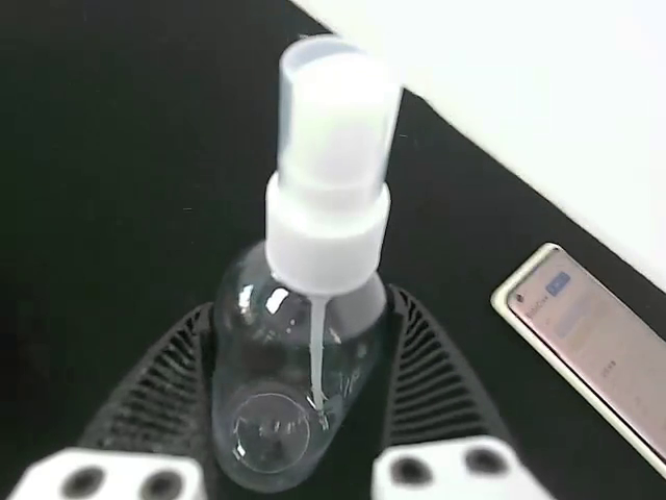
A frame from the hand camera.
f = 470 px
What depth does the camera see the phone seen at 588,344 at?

Along the camera's viewing axis, the phone seen at 588,344 is 263 millimetres out.

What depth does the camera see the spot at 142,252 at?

Along the camera's viewing axis, the spot at 142,252 is 226 millimetres out.

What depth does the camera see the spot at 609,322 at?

Along the camera's viewing axis, the spot at 609,322 is 278 millimetres out.

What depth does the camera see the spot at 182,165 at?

Along the camera's viewing axis, the spot at 182,165 is 264 millimetres out.

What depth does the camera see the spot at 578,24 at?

Along the camera's viewing axis, the spot at 578,24 is 310 millimetres out.

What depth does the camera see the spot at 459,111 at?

Along the camera's viewing axis, the spot at 459,111 is 381 millimetres out.

